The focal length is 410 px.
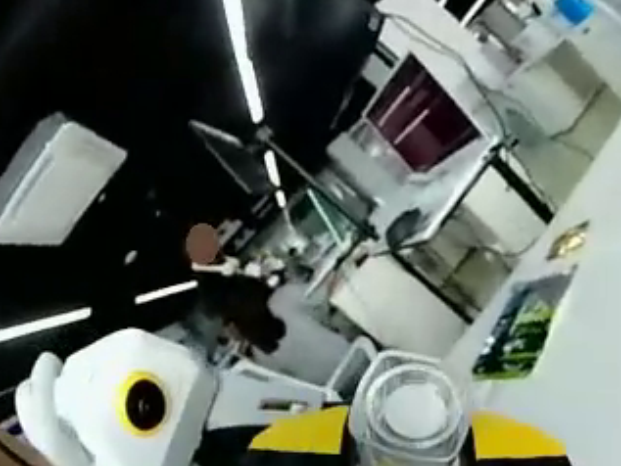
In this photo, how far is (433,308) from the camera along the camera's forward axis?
183.3cm

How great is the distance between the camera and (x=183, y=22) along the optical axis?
8.563 ft

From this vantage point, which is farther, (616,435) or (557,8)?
(557,8)

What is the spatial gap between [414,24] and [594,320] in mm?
4829

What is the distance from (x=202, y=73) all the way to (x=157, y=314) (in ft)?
11.792

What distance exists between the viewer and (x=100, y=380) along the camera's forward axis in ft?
0.475

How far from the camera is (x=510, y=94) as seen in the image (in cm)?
339.7

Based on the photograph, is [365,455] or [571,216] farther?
[571,216]

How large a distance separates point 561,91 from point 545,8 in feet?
2.995

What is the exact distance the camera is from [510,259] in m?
1.985

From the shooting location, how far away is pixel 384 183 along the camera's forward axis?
5322mm

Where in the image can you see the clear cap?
[404,419]

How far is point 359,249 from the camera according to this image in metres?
1.864

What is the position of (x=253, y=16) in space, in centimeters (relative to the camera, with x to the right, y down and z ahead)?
(-16.2, -51.8, 90.9)

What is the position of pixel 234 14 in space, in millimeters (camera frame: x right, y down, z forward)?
(-624, -1547, 2675)

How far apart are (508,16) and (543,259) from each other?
5.695 metres

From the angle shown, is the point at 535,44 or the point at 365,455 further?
the point at 535,44

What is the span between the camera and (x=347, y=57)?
745 mm
